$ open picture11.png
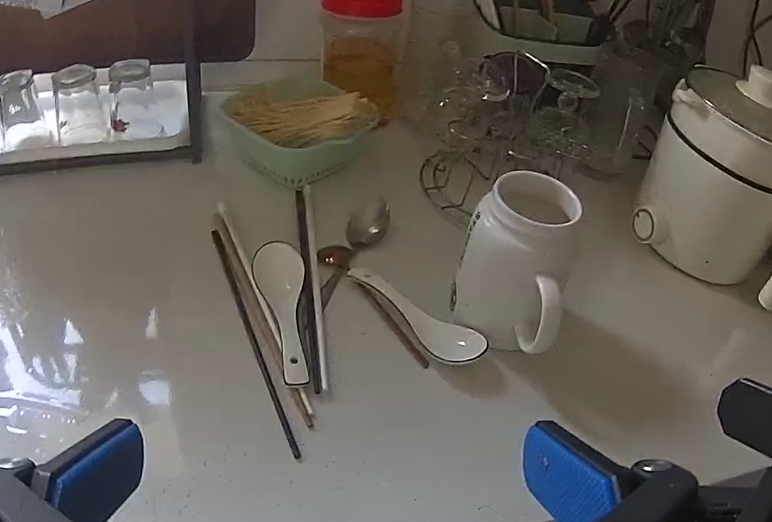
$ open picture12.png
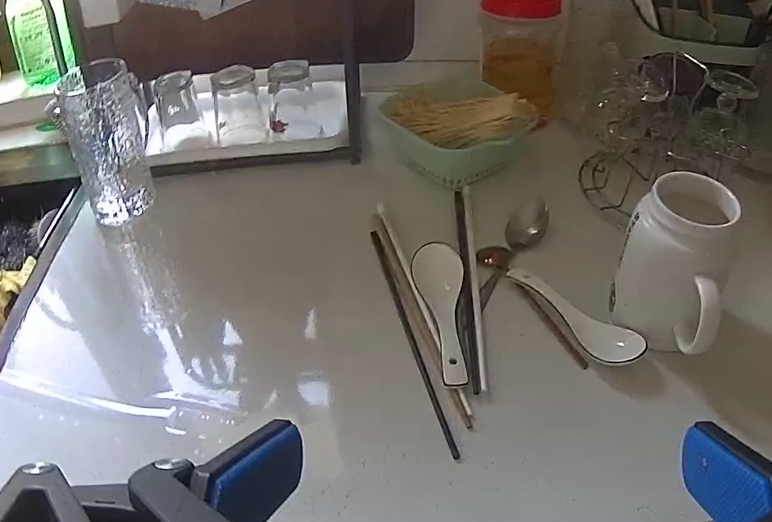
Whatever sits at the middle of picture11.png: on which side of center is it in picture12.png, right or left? right
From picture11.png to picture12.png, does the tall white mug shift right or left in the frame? right
